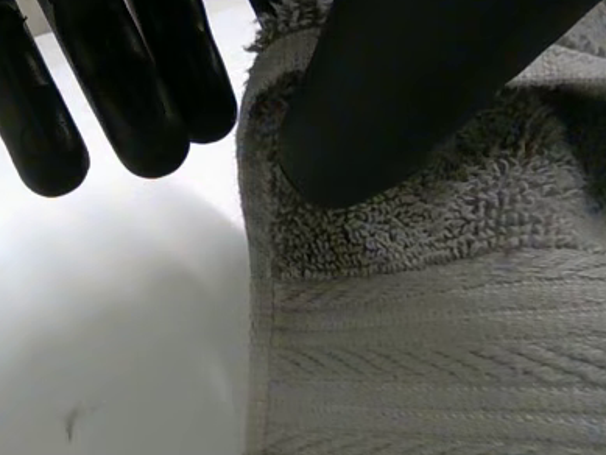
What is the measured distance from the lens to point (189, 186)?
0.805ft

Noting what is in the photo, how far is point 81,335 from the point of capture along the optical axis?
0.18 metres

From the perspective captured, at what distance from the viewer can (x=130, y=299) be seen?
7.60 inches

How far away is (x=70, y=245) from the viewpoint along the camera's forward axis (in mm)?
225

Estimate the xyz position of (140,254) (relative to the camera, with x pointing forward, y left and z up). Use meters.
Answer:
(0.212, 0.057, -0.010)

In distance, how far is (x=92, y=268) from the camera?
0.689 feet

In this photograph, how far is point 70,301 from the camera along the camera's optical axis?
0.20 m

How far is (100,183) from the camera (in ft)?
0.85

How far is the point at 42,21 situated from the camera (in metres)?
0.56

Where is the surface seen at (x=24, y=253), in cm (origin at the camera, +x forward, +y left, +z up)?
(22.5, 10.7, -1.0)

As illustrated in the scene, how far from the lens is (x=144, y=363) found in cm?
17.0
